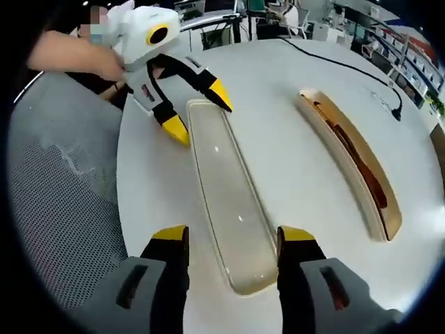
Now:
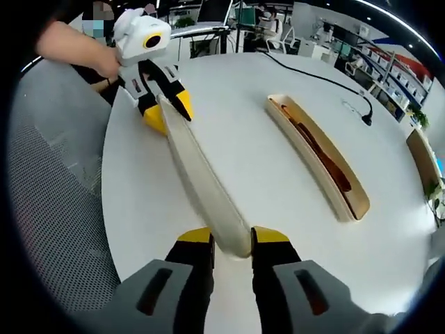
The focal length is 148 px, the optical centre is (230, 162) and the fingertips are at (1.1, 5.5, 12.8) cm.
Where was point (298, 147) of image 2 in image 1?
[335, 152]
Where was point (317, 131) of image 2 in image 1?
[356, 135]
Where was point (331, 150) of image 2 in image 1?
[369, 158]
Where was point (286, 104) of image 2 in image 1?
[320, 100]
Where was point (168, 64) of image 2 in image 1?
[187, 54]
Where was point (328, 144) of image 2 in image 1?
[367, 151]
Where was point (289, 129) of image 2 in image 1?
[324, 130]
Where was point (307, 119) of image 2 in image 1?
[345, 120]
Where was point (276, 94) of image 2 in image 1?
[308, 90]
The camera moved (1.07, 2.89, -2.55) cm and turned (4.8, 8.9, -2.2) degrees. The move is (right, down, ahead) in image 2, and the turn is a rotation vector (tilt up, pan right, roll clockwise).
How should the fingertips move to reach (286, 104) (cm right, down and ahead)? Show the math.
Same point in image 1: (320, 100)
Lens distortion: too large to triangulate
Depth by eye ≈ 24.1 cm
Right of the camera ≈ 10.4 cm
Down from the camera ≈ -10.7 cm
From the fingertips = (right, down, depth) - fingertips = (10.4, -10.7, 24.1) - (1.1, 5.5, 12.8) = (9.3, -16.2, 11.3) cm
Between the fingers? no
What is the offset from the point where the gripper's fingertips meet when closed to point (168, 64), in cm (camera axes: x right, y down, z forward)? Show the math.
Same point in image 1: (187, 54)
Lens distortion: too large to triangulate
Depth by eye ≈ 18.8 cm
Right of the camera ≈ -10.2 cm
Down from the camera ≈ -16.2 cm
From the fingertips = (right, down, depth) - fingertips = (-10.2, -16.2, 18.8) - (1.1, 5.5, 12.8) = (-11.3, -21.7, 6.0) cm
Between the fingers? no
